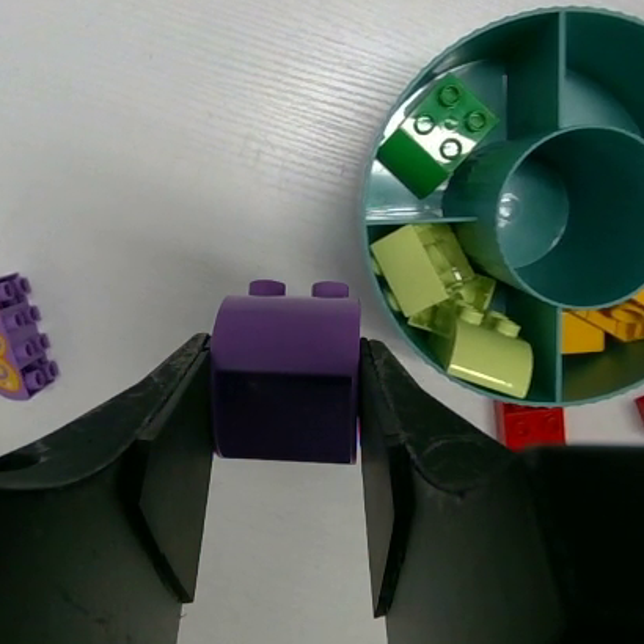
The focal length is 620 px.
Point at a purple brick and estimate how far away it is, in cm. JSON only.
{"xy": [283, 351], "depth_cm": 13.2}
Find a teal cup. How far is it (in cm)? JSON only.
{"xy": [572, 206], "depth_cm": 28.8}
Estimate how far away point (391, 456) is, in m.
0.083
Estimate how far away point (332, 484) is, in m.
0.346
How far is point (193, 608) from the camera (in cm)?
36.0
